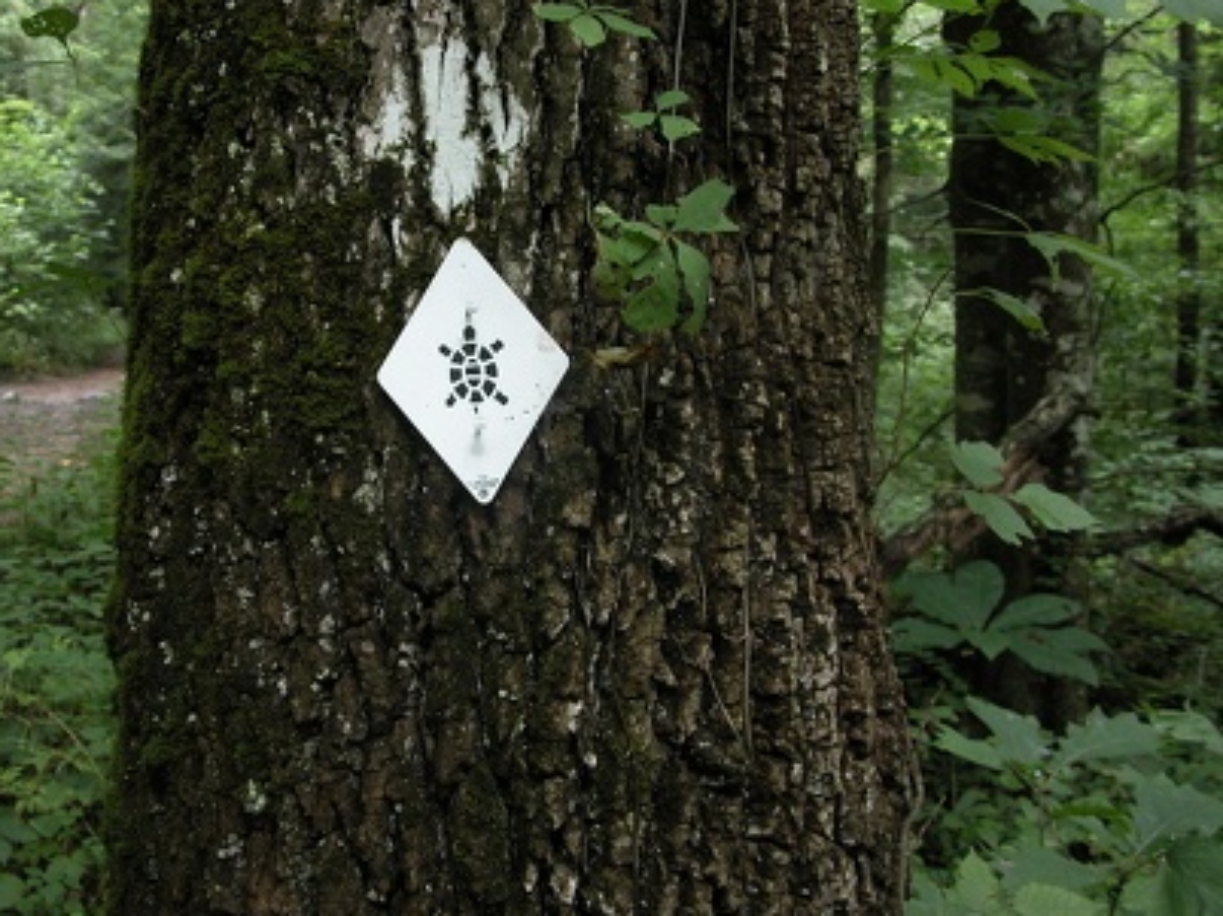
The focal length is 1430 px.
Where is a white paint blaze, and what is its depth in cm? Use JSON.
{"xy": [451, 123], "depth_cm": 82.7}
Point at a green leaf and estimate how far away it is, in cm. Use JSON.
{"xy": [1078, 251], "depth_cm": 97.9}
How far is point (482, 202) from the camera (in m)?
0.831
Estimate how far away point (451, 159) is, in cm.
82.9
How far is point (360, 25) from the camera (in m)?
0.826
